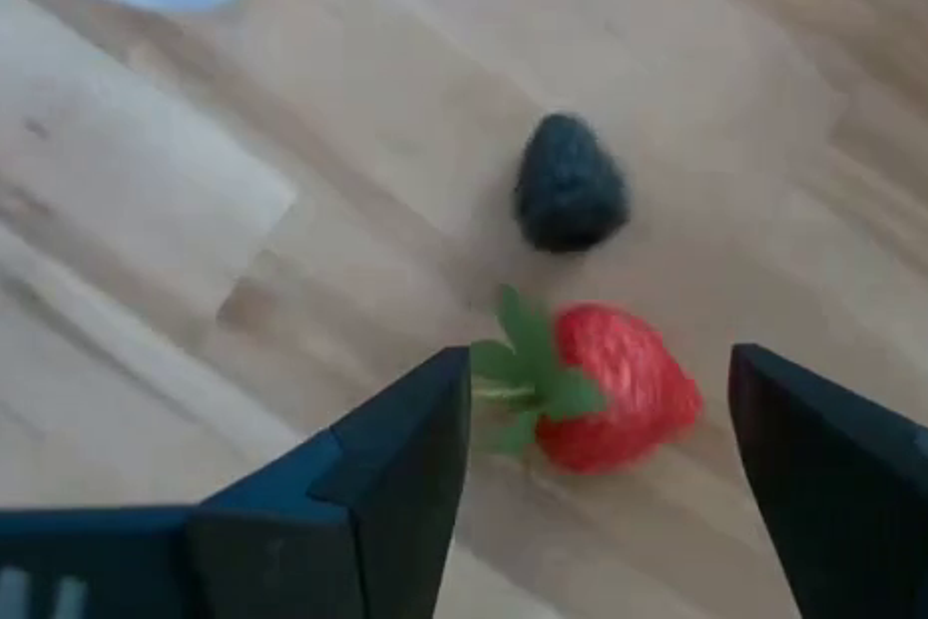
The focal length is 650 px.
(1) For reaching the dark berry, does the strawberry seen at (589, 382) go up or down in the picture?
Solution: up
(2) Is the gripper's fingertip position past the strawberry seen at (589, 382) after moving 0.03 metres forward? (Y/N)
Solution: Y.
